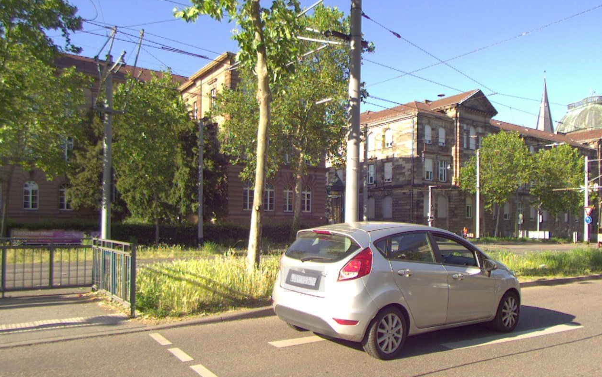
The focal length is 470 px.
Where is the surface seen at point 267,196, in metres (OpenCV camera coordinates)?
(-3.25, 0.76, 45.78)

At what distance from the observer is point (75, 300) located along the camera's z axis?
300 inches

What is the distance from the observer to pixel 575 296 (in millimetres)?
9354

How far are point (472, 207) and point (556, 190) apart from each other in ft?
36.9

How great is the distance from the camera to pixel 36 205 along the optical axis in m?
46.9

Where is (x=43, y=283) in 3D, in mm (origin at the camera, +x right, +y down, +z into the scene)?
(-5431, 1919, 9865)

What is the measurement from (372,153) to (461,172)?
41.8ft

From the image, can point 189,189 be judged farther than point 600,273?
Yes

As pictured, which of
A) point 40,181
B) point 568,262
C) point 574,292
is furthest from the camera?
point 40,181

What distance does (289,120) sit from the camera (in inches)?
1520

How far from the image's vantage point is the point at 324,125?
33.9 metres

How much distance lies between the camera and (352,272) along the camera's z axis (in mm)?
4757

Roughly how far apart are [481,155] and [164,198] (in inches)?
1471

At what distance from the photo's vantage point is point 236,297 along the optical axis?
24.5 feet

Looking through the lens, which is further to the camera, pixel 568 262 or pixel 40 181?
pixel 40 181

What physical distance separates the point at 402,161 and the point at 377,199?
630 cm

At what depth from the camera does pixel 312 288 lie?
462 centimetres

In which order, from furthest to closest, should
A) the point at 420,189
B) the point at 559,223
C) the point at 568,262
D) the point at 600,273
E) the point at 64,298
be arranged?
1. the point at 559,223
2. the point at 420,189
3. the point at 568,262
4. the point at 600,273
5. the point at 64,298

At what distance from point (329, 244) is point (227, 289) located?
3.62 m

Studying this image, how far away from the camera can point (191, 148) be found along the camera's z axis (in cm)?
4041

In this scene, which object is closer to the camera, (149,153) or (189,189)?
(149,153)

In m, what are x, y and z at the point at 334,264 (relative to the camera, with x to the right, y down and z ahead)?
(0.34, 0.75, 4.74)

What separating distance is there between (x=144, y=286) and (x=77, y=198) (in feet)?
129
